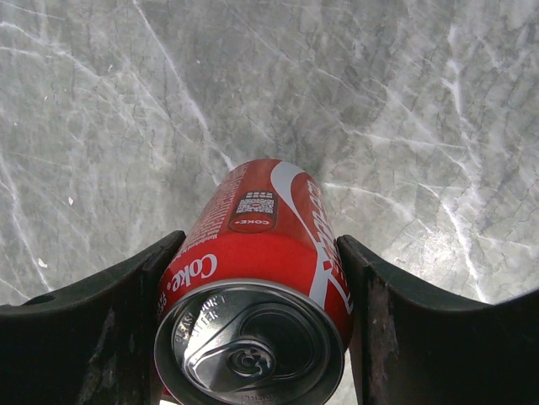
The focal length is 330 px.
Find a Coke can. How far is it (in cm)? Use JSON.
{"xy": [255, 307], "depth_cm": 9.2}
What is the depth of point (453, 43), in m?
0.16
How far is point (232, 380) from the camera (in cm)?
9.9
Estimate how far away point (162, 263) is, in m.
0.11
